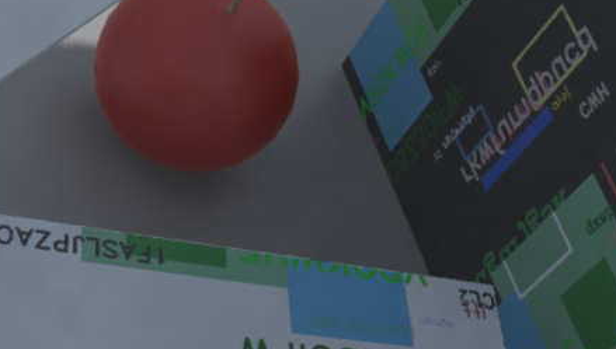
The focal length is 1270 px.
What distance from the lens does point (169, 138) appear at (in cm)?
46.8

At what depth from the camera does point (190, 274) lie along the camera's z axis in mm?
392

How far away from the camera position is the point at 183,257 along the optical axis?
0.395 meters

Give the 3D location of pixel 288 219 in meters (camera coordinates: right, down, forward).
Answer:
(-0.008, 0.018, 0.519)

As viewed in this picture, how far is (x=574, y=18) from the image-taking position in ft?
1.462

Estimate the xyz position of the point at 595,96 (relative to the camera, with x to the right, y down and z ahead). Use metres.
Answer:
(0.101, -0.028, 0.439)

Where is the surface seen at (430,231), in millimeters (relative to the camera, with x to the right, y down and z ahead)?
(51, 24, 530)

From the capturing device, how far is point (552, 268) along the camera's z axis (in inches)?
18.30

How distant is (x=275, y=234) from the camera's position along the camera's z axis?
1.681ft

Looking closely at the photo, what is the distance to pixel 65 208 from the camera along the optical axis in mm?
480

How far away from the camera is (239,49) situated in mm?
463

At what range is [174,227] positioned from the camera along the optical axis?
0.495 m
